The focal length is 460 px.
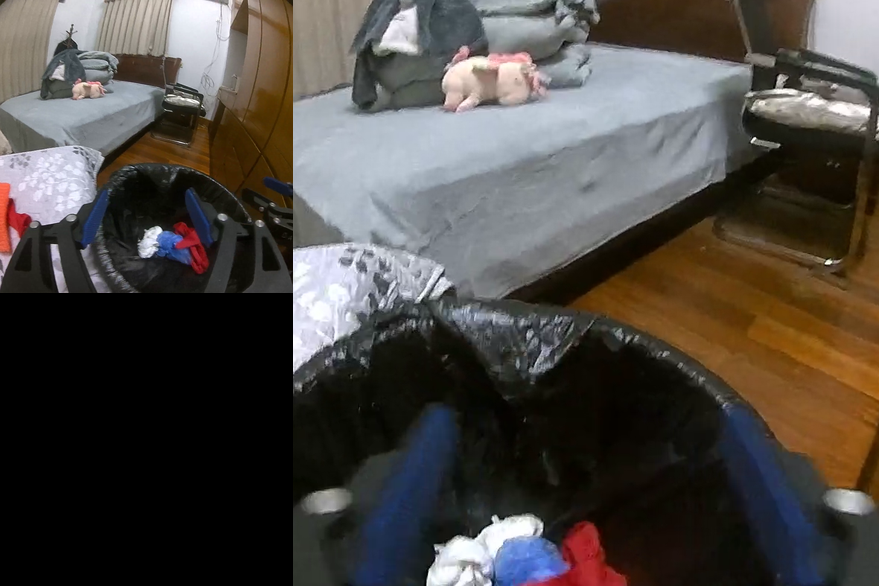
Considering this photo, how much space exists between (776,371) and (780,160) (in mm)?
1212

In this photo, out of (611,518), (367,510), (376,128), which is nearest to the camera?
(367,510)

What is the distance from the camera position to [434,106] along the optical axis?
4.332ft

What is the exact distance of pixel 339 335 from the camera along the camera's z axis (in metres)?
0.368

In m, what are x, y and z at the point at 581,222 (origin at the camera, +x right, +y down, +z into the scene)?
(-0.012, -0.166, 1.078)

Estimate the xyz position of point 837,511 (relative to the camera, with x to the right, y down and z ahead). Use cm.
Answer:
(5.2, 4.5, 7.6)

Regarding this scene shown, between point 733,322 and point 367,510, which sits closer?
point 367,510

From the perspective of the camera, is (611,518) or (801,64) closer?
(611,518)

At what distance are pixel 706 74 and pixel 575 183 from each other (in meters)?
0.968

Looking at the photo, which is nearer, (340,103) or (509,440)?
(509,440)

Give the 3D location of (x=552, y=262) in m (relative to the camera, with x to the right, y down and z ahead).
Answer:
(-0.077, -0.070, 1.049)

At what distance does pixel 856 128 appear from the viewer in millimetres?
1059

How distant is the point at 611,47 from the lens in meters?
2.280

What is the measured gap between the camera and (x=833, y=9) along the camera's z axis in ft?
5.246

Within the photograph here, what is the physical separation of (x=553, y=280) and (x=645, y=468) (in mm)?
821

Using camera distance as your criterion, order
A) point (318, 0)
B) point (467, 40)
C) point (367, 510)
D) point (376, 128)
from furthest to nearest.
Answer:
point (318, 0) > point (467, 40) > point (376, 128) > point (367, 510)

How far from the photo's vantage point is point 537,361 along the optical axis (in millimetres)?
315

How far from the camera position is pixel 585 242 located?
1114mm

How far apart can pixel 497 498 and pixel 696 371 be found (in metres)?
0.200

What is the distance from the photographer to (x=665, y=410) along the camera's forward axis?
0.987ft

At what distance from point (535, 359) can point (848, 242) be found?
1491mm

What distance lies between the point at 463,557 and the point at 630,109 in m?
1.138

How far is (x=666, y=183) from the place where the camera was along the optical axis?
128.9 centimetres
